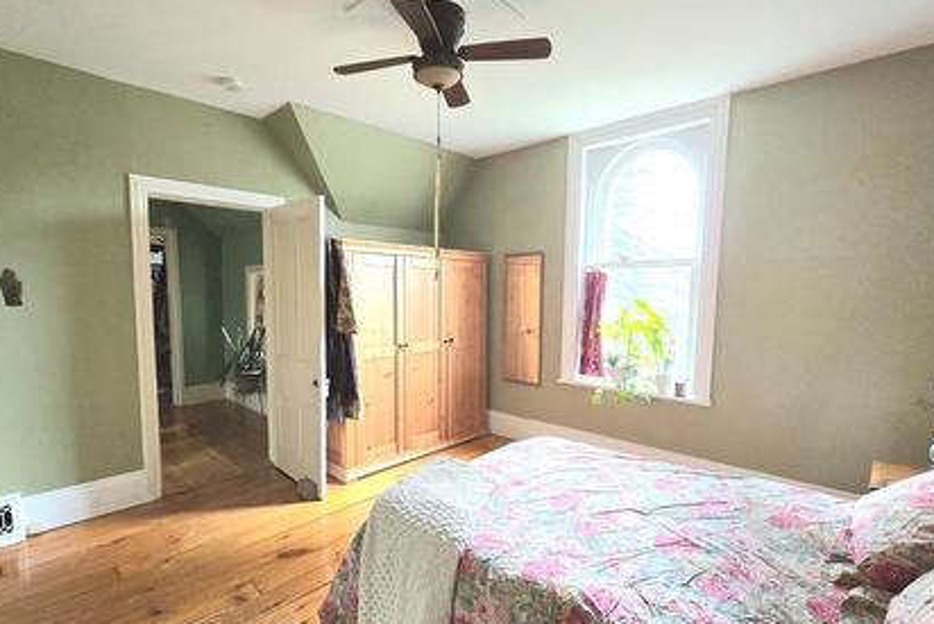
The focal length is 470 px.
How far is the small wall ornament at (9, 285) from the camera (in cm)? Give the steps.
Opposite edges: (7, 267), (15, 307)
Real span ≈ 20.7 cm
Span in the image = √((15 - 7)² + (307 - 267)²) = 41 px
Depth = focal length × real span / span in the image = 470 × 20.7 / 41 = 237.3 cm
